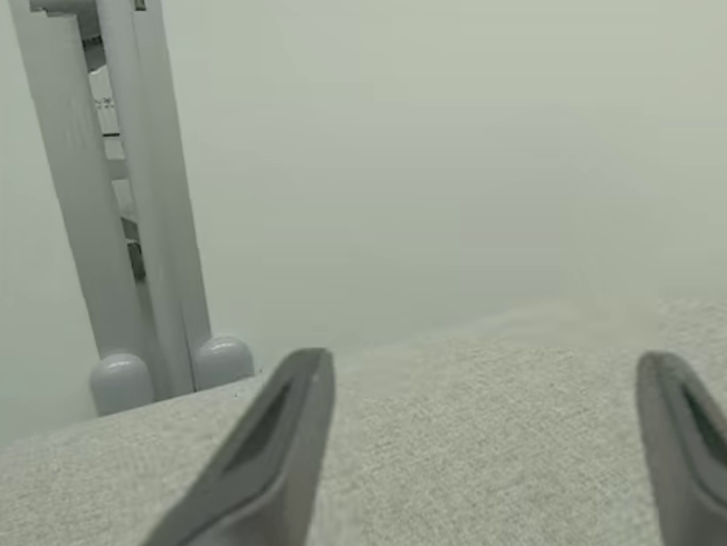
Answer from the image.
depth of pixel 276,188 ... 55.2 cm.
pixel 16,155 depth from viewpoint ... 49.1 cm.
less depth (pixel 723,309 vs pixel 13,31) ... Pixel 723,309.
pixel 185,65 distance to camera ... 50.2 cm.
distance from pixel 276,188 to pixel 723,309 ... 33.6 cm.
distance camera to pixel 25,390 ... 54.1 cm.
